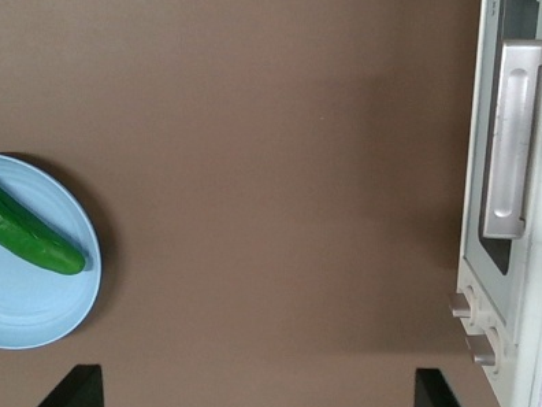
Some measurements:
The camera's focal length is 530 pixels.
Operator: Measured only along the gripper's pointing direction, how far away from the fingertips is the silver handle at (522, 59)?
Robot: 19.4 centimeters.
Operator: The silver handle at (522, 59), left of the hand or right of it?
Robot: Right.
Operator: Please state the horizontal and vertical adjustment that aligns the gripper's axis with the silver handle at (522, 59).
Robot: Right: 14.8 centimeters and up: 11.0 centimeters.
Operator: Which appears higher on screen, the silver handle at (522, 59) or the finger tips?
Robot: The silver handle at (522, 59).
